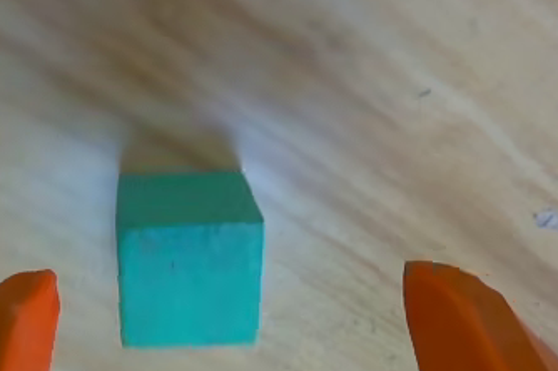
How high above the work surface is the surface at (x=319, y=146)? 0.0cm
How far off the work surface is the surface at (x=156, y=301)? 4.1cm
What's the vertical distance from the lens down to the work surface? 20.2cm
